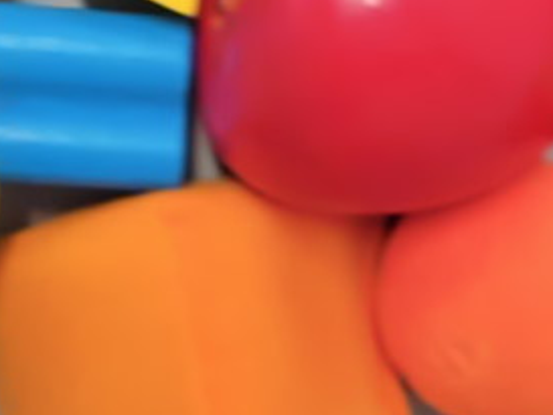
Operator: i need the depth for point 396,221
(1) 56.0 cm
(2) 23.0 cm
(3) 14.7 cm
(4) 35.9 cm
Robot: 2
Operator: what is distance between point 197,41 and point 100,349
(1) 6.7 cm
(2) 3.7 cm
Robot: 1
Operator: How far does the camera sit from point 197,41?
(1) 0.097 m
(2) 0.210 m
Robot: 2
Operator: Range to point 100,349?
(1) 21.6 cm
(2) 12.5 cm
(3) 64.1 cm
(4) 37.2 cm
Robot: 1
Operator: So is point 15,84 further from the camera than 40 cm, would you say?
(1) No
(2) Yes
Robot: 1
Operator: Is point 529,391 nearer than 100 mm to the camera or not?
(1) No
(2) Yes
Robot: 1
